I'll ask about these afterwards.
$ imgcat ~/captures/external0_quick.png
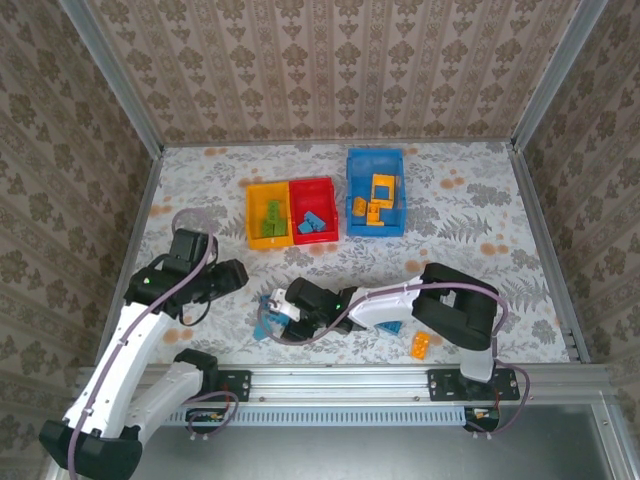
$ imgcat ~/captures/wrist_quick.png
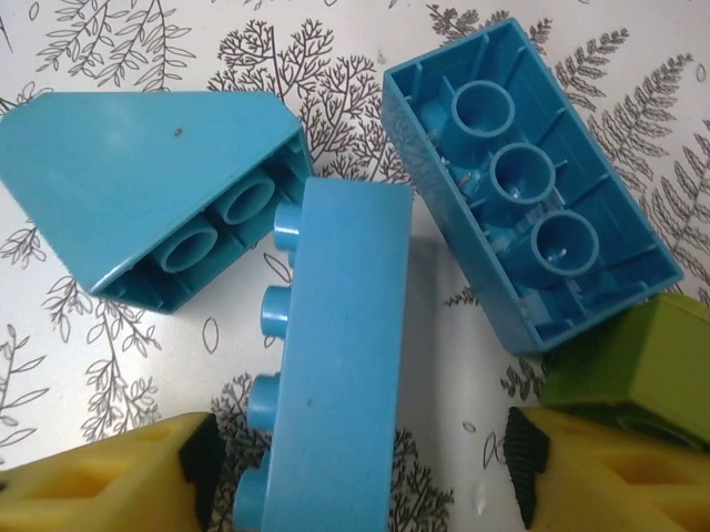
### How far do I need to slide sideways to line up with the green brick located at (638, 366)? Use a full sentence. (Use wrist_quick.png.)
In the left-right direction, the green brick located at (638, 366) is displaced from the claw by 0.043 m right.

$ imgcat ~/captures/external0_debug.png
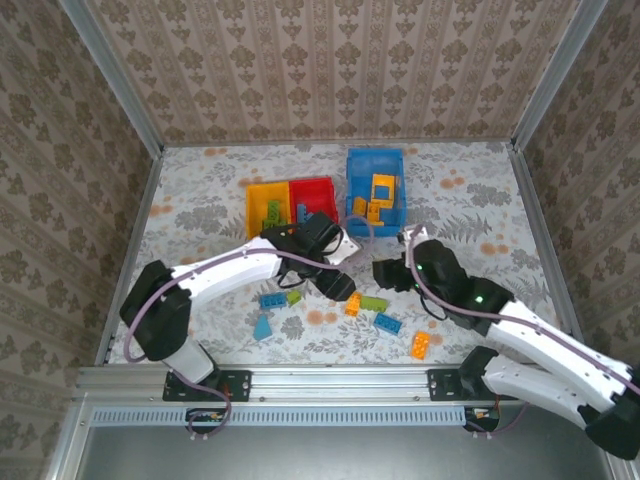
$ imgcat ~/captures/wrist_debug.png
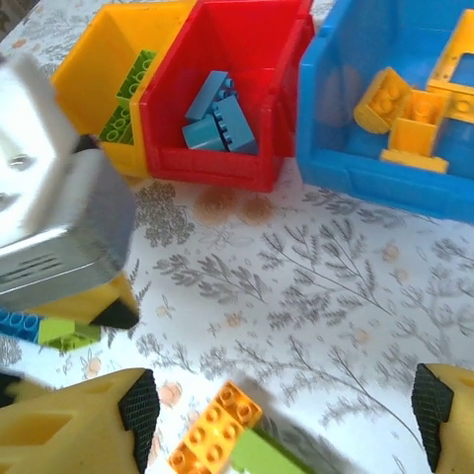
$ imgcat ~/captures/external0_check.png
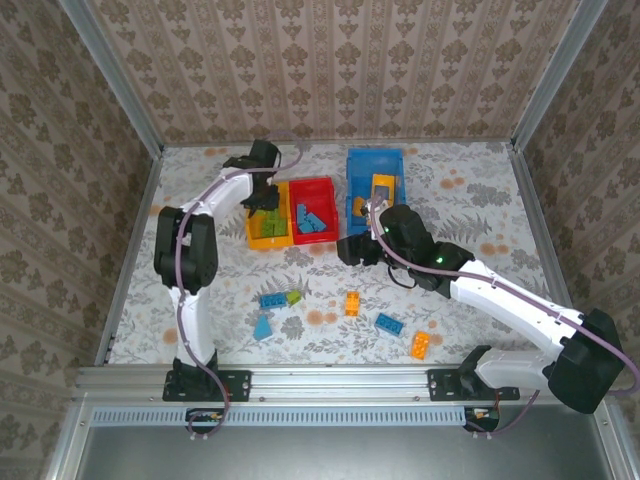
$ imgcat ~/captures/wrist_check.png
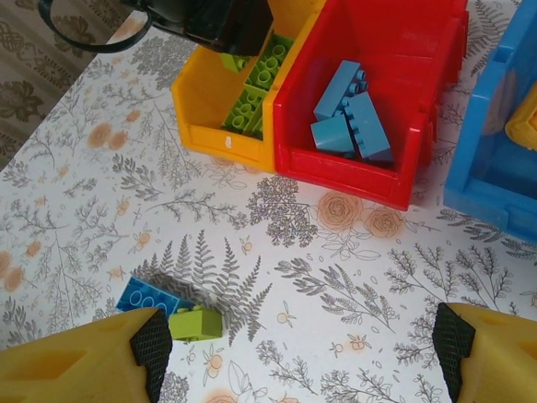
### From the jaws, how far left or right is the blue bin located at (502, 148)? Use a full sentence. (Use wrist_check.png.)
The left/right gap between the gripper fingers and the blue bin located at (502, 148) measures 0.165 m right.

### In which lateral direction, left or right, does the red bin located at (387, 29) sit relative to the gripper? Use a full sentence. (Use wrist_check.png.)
With the gripper as reference, the red bin located at (387, 29) sits to the right.

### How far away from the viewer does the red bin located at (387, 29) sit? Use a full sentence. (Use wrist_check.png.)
The distance from the camera to the red bin located at (387, 29) is 0.345 m.

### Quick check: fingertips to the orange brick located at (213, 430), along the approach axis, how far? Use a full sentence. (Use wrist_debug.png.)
The along-axis distance from the fingertips to the orange brick located at (213, 430) works out to 0.101 m.

